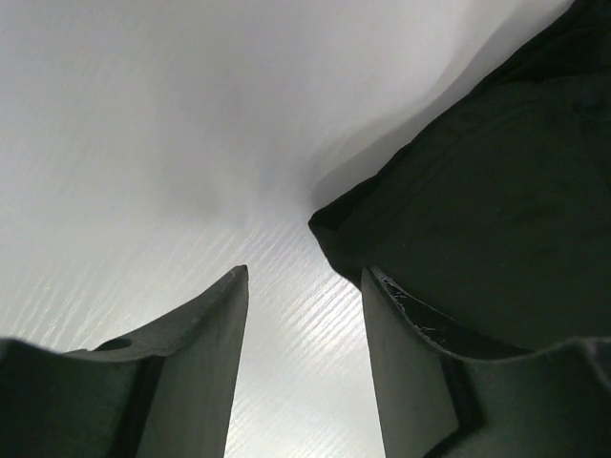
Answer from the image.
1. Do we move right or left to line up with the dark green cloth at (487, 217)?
right
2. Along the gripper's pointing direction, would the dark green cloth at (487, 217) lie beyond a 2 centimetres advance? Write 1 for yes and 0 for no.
1
